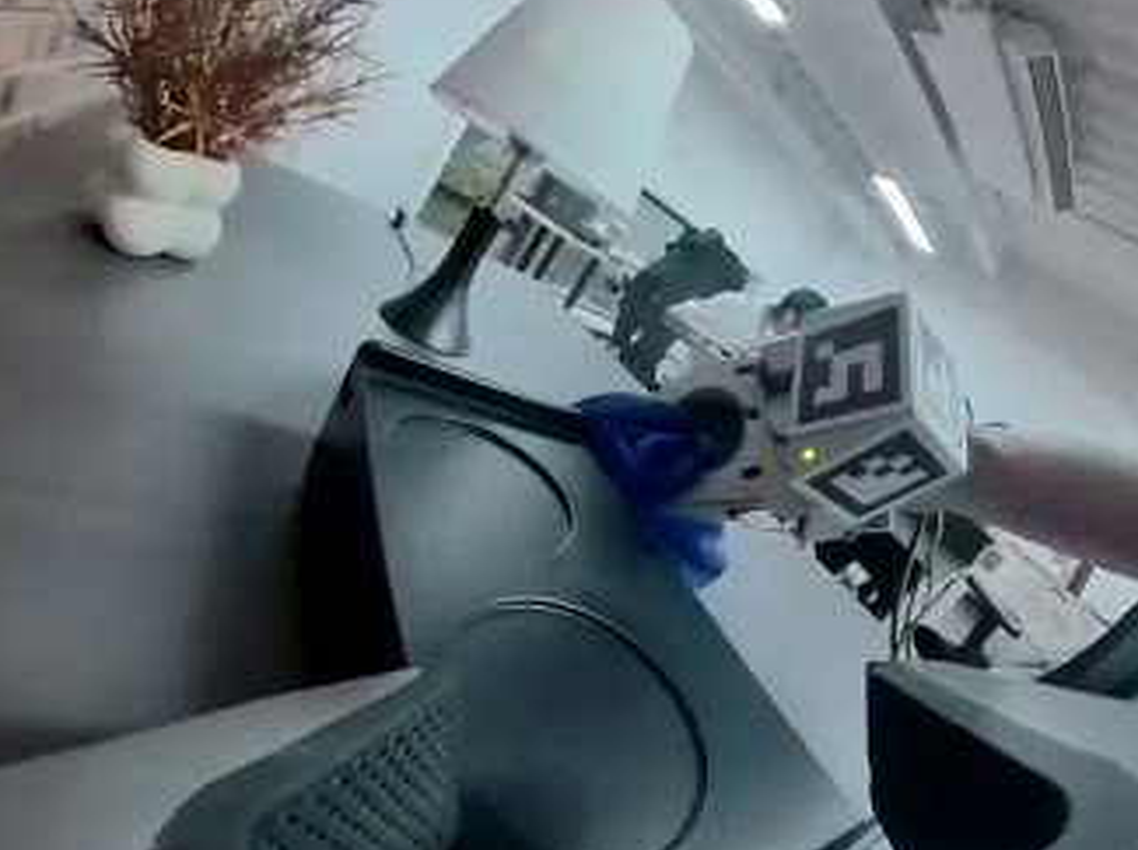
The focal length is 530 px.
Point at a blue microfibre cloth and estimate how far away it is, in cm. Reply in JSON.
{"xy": [649, 449], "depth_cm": 30.4}
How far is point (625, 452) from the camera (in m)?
0.300
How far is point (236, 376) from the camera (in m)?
0.268
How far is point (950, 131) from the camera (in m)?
2.957
